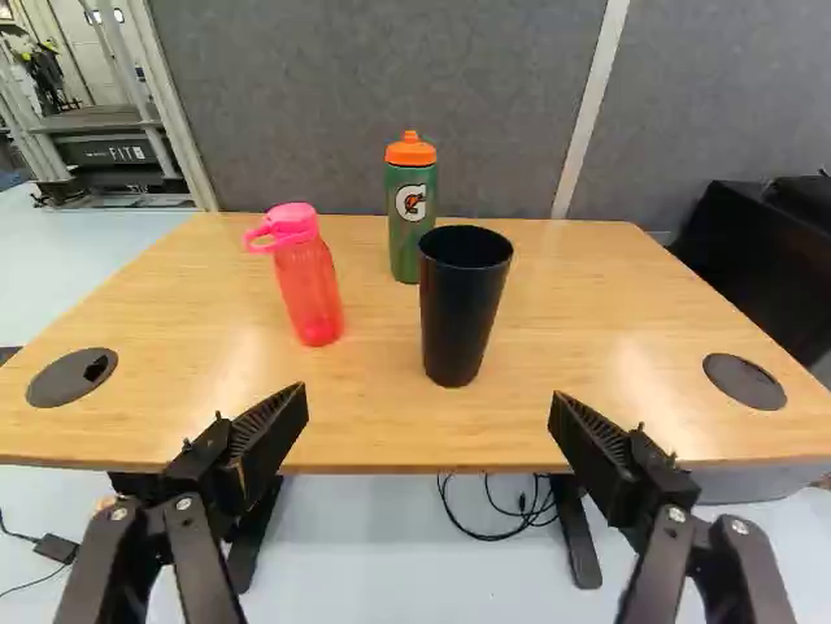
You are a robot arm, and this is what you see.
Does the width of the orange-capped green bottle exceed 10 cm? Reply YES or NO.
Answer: NO
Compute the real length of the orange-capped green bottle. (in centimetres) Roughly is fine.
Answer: about 22 cm
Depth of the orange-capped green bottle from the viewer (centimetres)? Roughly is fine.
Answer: about 47 cm
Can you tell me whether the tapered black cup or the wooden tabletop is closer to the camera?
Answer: the tapered black cup
